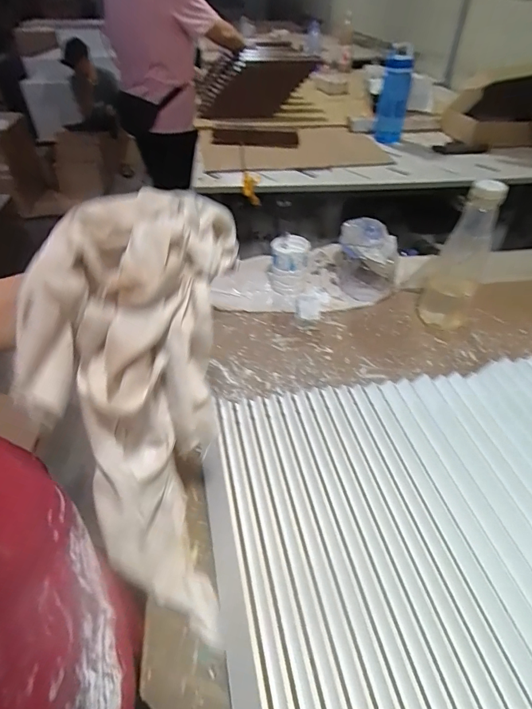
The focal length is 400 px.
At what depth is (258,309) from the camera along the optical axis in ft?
2.346

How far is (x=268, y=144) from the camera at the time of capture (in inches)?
61.98

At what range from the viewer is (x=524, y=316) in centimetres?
76.0

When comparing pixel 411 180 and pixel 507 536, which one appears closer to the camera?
pixel 507 536

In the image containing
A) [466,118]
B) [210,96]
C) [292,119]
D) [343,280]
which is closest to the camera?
[343,280]

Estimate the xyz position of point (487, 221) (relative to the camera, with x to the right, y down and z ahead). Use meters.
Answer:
(0.315, -0.189, 0.572)

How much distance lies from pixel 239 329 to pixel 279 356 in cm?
9.5

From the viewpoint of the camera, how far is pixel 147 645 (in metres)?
0.342

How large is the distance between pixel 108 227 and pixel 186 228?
50 millimetres

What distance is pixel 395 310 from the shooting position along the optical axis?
2.340 ft

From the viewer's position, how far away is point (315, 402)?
0.497 m

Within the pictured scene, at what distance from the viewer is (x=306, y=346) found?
0.638m

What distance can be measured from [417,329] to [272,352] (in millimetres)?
249

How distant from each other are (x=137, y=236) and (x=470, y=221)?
1.664ft

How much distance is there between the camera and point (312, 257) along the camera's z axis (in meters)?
0.821

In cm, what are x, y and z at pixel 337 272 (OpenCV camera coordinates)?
(13.8, -15.7, 77.4)

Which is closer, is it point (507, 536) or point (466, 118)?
point (507, 536)

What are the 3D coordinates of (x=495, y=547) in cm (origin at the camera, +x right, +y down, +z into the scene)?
(21.7, 18.3, 37.2)

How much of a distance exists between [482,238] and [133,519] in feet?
1.824

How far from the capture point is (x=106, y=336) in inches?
10.89

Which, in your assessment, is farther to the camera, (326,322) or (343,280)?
(343,280)

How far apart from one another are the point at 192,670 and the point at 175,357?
0.861 feet

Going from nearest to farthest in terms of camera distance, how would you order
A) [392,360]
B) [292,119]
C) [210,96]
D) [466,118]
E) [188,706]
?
[188,706] → [392,360] → [466,118] → [292,119] → [210,96]
